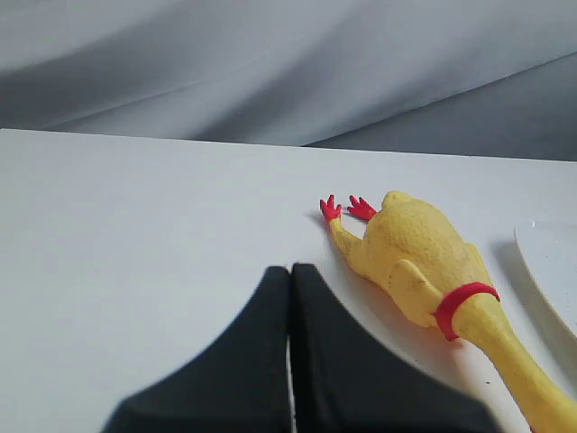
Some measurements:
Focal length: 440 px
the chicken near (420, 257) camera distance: 33.7 cm
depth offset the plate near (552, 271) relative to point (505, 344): 14.7 cm
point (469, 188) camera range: 58.1 cm
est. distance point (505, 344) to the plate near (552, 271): 18.7 cm
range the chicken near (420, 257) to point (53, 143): 57.7 cm
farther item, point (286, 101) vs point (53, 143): Point (286, 101)
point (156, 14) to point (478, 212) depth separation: 25.8 cm
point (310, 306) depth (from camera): 9.1 cm
